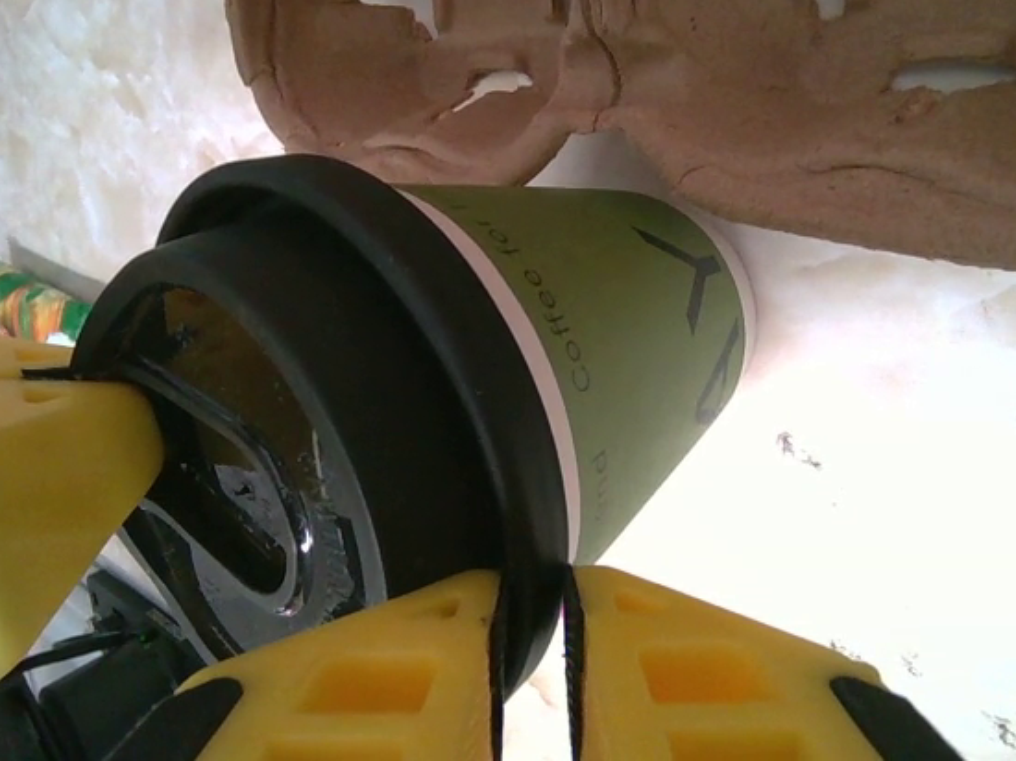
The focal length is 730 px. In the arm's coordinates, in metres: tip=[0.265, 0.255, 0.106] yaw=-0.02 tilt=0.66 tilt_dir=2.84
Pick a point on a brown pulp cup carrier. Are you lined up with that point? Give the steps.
Brown pulp cup carrier: at (649, 4)
Spot straight below the gripper: (589, 558)
Gap right in the picture ≈ -0.026 m (as if seen from straight overhead; perspective puts the point's pixel right of the landing spot)
Gap up in the picture ≈ 0.081 m
Picture right, in the arm's axes = (cos(yaw), sin(yaw)) = (cos(-0.02), sin(-0.02)) = (1.000, -0.020)
Picture up, in the arm's axes = (-sin(yaw), cos(yaw)) = (0.020, 1.000)
Move = gap right * picture right + gap up * picture up = -0.026 * (1.000, -0.020) + 0.081 * (0.020, 1.000) = (-0.024, 0.082) m
Goal = tip + move = (0.265, 0.255) + (-0.024, 0.082) = (0.241, 0.337) m
Length of the move = sqrt((-0.024)^2 + 0.082^2) = 0.085 m
Lined up (within 0.02 m)? 0.085 >= 0.02, so no
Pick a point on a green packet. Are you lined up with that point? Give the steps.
Green packet: at (12, 303)
Spot straight below the gripper: (589, 558)
Gap right in the picture ≈ -0.425 m
Gap up in the picture ≈ -0.040 m (as if seen from straight overhead; perspective puts the point's pixel above the landing spot)
Picture right, in the arm's axes = (cos(yaw), sin(yaw)) = (cos(-0.02), sin(-0.02)) = (1.000, -0.020)
Picture up, in the arm's axes = (-sin(yaw), cos(yaw)) = (0.020, 1.000)
Move = gap right * picture right + gap up * picture up = -0.425 * (1.000, -0.020) + (-0.040) * (0.020, 1.000) = (-0.426, -0.032) m
Goal = tip + move = (0.265, 0.255) + (-0.426, -0.032) = (-0.161, 0.223) m
Length of the move = sqrt((-0.426)^2 + (-0.032)^2) = 0.427 m
Lined up (within 0.02 m)? 0.427 >= 0.02, so no
